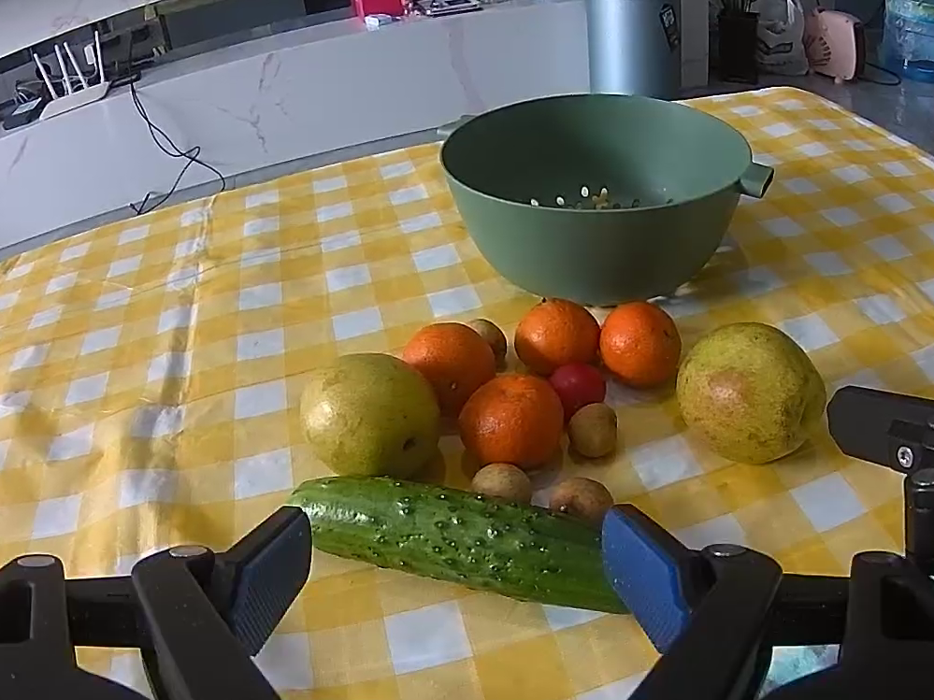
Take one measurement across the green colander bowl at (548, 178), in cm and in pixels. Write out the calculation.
Actual size ≈ 16.2 cm
Opposite edges: (454, 200), (737, 200)
Size in the image = 737 − 454 = 283 px
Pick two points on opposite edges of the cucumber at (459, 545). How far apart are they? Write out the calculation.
Actual size ≈ 3.5 cm
Opposite edges: (451, 581), (471, 493)
Size in the image = √((471 − 451)² + (581 − 493)²) = 90 px
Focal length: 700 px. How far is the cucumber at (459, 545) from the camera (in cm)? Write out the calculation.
Depth = focal length × actual size ÷ size in the image = 700 × 3.5 ÷ 90 = 27.2 cm
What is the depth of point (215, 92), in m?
1.628
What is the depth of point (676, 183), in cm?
48.4
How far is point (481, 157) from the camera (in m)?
0.477
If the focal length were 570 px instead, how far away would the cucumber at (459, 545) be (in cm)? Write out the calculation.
Depth = focal length × actual size ÷ size in the image = 570 × 3.5 ÷ 90 = 22.2 cm
